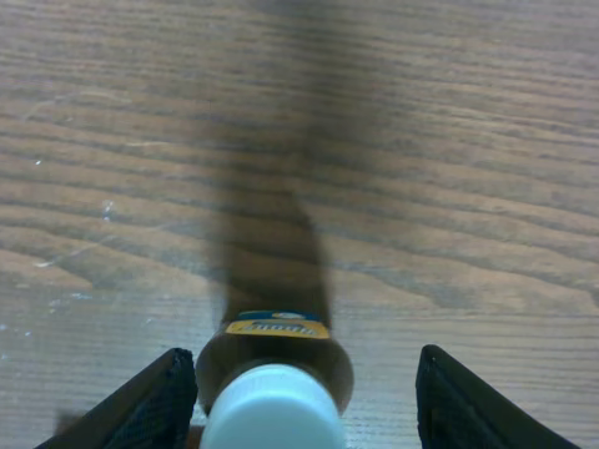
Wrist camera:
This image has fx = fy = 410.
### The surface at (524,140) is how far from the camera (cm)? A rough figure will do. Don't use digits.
Twenty centimetres

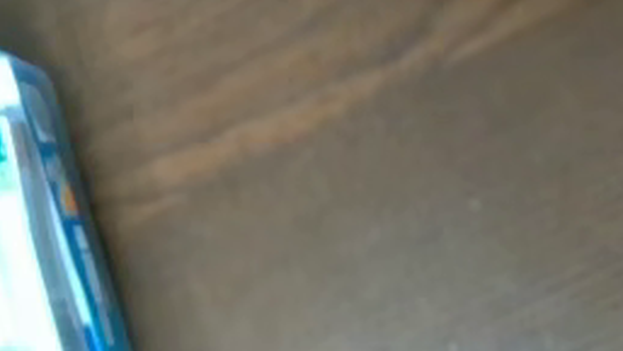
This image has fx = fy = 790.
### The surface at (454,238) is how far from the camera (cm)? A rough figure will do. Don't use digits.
Thirty-five centimetres

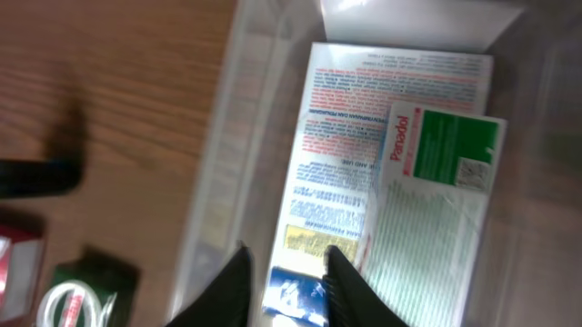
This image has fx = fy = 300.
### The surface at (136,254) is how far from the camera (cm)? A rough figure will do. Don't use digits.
Twenty-four centimetres

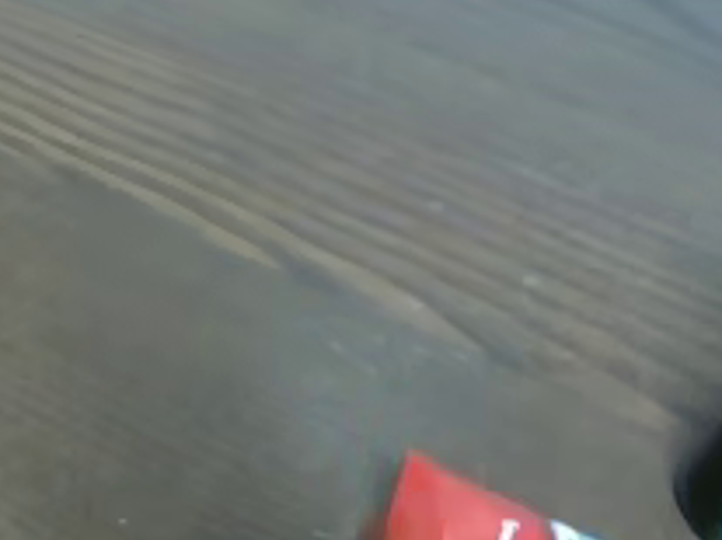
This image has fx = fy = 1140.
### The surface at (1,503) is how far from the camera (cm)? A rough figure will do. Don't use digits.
Twenty-five centimetres

